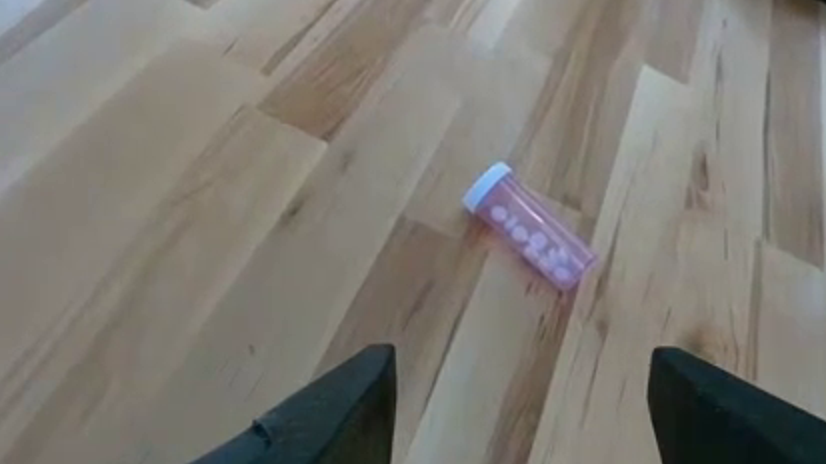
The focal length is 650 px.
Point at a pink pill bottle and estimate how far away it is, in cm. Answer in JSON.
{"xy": [501, 201], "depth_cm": 29.3}
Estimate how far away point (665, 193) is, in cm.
35.2
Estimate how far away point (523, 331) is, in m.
0.279
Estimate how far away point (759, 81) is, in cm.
44.0
